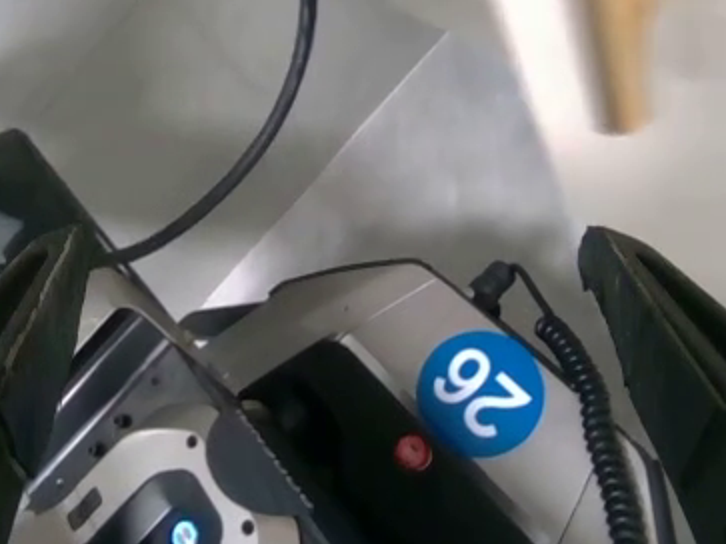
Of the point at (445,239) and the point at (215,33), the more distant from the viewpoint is the point at (445,239).
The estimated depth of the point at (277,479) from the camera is 388 mm.
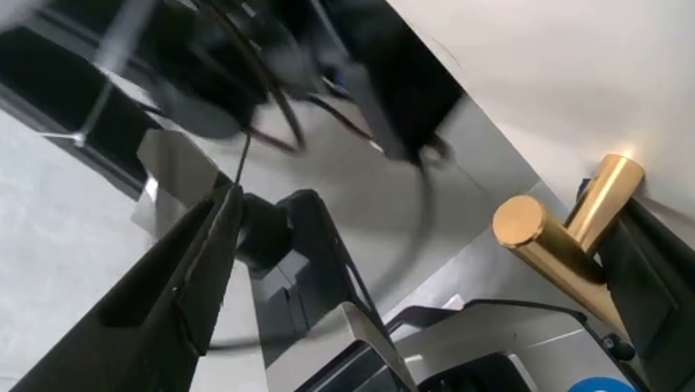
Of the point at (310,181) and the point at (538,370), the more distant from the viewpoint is the point at (310,181).
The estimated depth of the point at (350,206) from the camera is 771 mm.
